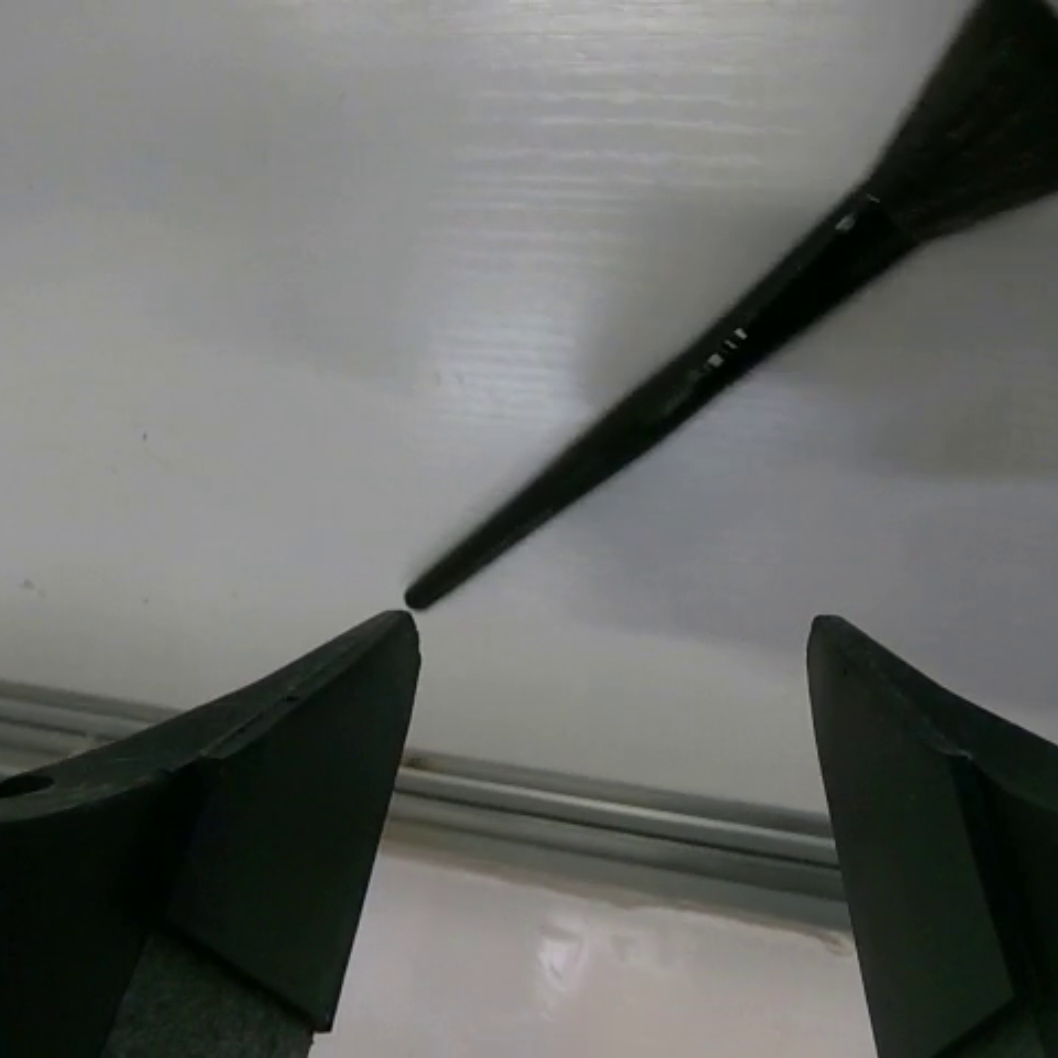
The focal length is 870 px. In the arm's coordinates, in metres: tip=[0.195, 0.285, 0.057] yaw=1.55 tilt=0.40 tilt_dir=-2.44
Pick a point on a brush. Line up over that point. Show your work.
Brush: pixel (992, 137)
Going straight down, the gripper lands at: (673, 505)
Gap right in the picture ≈ 0.049 m
Gap up in the picture ≈ 0.076 m
Picture right, in the arm's axes = (cos(yaw), sin(yaw)) = (cos(1.55), sin(1.55)) = (0.021, 1.000)
Picture up, in the arm's axes = (-sin(yaw), cos(yaw)) = (-1.000, 0.021)
Move = gap right · picture right + gap up · picture up = 0.049 · (0.021, 1.000) + 0.076 · (-1.000, 0.021) = (-0.075, 0.051) m
Goal = tip + move = (0.195, 0.285) + (-0.075, 0.051) = (0.120, 0.336) m
Length of the move = √((-0.075)² + 0.051²) = 0.091 m
Lined up before moving (within 0.02 m)? 0.091 ≥ 0.02, so no
